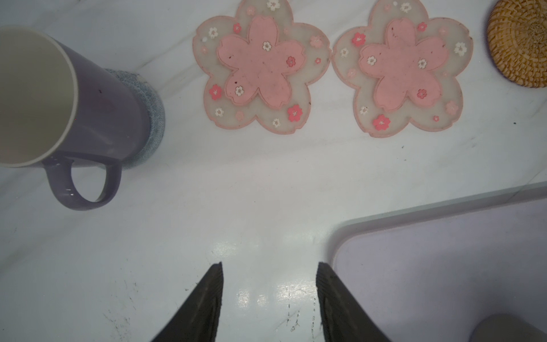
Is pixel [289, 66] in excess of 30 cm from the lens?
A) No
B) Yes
A
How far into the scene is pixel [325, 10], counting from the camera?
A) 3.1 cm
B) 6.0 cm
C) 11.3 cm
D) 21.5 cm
D
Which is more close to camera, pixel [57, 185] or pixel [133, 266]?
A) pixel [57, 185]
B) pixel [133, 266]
A
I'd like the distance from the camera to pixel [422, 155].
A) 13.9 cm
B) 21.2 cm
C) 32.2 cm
B
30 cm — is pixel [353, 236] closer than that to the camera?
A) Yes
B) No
A
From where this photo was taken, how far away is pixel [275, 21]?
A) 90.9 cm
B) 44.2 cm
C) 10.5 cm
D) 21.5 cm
D
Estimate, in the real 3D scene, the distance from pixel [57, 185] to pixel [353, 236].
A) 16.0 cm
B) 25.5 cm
B
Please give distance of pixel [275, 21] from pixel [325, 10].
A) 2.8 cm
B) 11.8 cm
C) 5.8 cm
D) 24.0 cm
C
